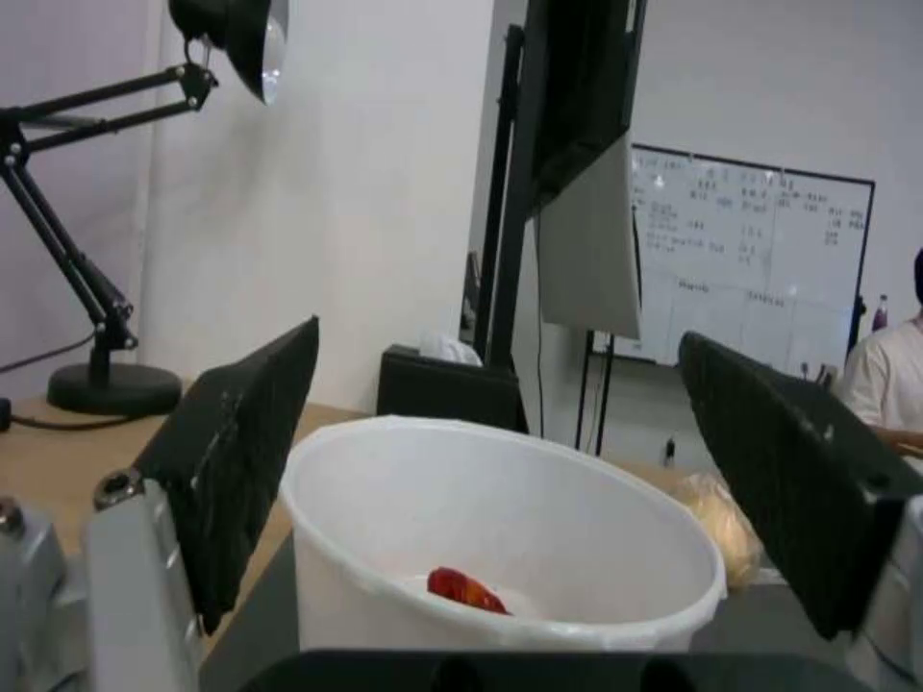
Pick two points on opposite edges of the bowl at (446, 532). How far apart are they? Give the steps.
Real size: about 20.2 cm
Edges: (292, 532), (706, 534)
Apparent size = sqrt((706 - 292)^2 + (534 - 532)^2) = 414 px
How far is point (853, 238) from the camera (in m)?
2.756
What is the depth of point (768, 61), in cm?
273.8
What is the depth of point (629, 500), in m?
0.304
